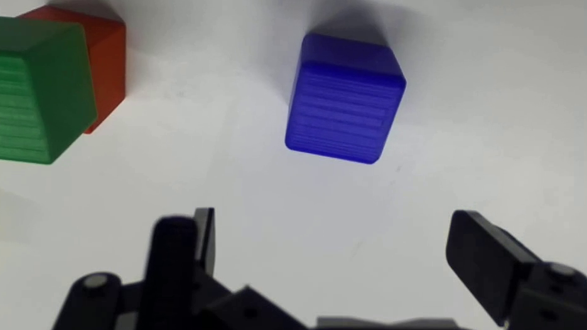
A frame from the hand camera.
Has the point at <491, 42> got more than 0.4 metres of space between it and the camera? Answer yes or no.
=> No
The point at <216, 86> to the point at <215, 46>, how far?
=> Best guess: 0.025 metres.
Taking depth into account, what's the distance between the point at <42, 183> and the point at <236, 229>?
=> 0.152 metres
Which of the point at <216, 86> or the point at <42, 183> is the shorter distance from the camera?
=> Looks like the point at <216, 86>.
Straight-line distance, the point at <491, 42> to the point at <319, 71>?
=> roughly 0.105 metres
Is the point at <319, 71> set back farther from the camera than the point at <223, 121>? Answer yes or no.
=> No
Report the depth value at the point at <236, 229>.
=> Somewhere near 0.323 metres.
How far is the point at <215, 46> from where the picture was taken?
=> The depth is 0.249 metres.
